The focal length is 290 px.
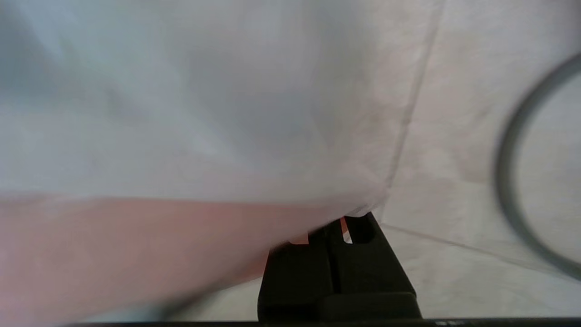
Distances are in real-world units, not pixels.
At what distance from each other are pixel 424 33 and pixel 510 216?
0.22 metres

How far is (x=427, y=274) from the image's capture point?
34.7 cm

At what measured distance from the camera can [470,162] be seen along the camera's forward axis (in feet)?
1.04

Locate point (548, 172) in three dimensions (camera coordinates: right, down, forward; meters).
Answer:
(0.269, 0.009, 0.302)

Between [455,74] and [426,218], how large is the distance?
0.533 ft

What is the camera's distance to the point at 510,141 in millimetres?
305

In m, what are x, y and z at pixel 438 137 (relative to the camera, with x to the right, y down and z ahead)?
(0.162, -0.029, 0.320)

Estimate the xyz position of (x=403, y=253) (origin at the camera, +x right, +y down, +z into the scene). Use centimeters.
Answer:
(13.4, 10.8, 35.0)

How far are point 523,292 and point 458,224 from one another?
0.346 ft

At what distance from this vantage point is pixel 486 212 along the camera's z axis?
32.1cm

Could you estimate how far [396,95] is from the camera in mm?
323

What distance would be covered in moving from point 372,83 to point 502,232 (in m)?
0.22

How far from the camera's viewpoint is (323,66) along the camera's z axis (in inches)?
13.07

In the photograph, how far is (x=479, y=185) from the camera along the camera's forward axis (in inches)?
12.56

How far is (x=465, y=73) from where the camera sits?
30.4 centimetres

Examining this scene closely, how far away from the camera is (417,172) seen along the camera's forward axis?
332 millimetres

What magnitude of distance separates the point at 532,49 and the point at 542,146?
0.325 feet

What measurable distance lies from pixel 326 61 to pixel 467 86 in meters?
0.15
